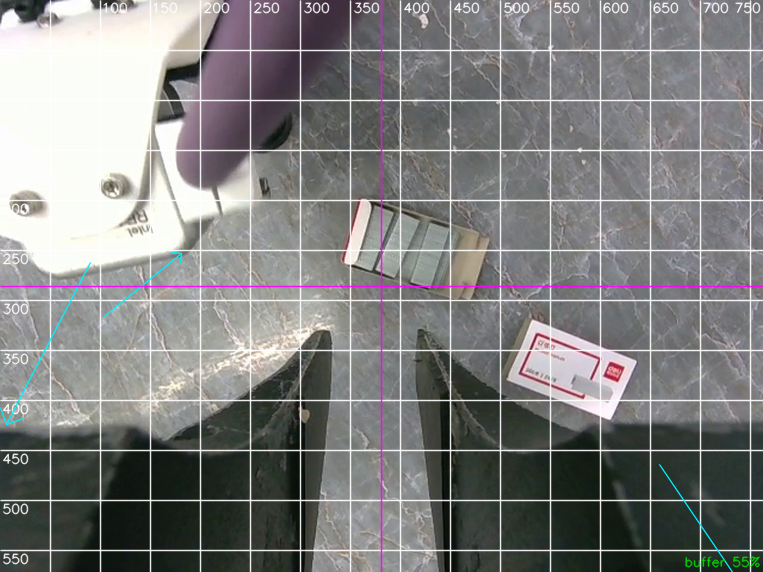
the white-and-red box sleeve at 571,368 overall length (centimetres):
7.1
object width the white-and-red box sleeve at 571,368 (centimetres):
3.9
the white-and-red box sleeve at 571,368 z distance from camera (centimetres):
27.2
